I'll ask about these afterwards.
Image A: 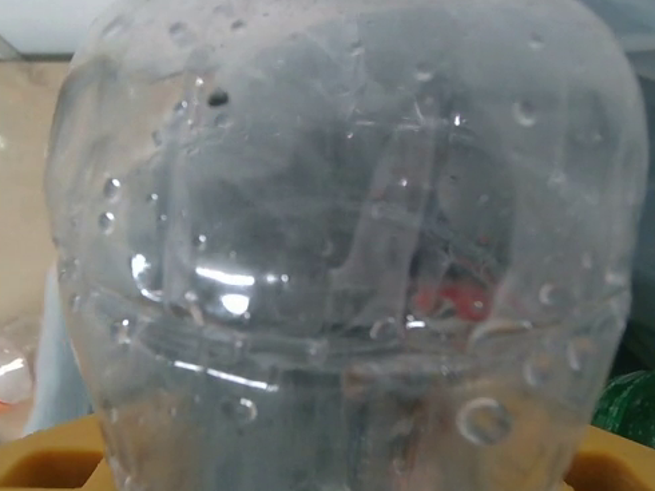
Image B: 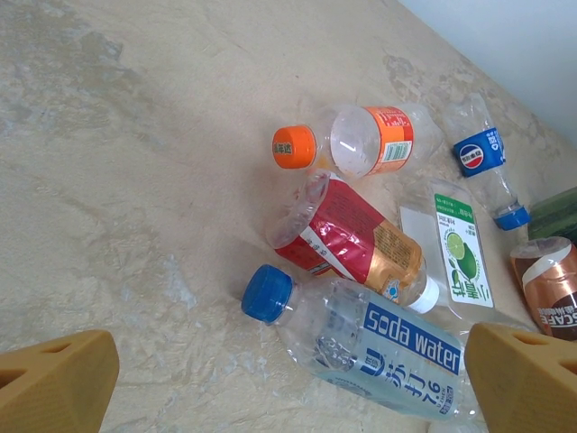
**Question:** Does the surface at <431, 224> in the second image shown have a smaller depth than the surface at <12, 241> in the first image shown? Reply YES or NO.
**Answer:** YES.

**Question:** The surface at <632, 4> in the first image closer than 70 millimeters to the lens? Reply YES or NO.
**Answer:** NO.

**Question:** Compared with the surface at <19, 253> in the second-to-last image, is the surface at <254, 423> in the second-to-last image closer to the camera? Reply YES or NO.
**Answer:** YES.

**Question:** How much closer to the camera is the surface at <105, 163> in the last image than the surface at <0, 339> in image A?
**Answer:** 173 millimeters.

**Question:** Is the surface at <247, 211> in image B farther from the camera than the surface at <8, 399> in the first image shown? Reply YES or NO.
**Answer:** NO.

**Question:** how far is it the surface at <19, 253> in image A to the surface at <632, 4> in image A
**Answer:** 508 millimeters.

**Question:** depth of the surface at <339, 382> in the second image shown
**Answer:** 219 millimeters.

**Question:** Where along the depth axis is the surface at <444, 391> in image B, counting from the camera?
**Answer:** 209 millimeters.

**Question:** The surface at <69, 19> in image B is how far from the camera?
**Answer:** 241 millimeters.

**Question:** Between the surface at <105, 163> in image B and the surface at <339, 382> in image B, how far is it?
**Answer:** 201 millimeters.

